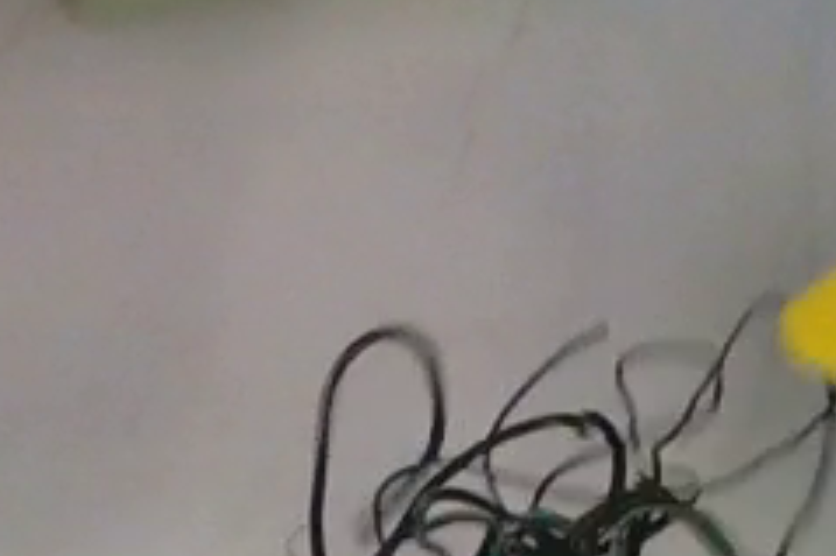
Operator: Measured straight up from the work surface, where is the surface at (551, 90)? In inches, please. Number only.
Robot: 0.0
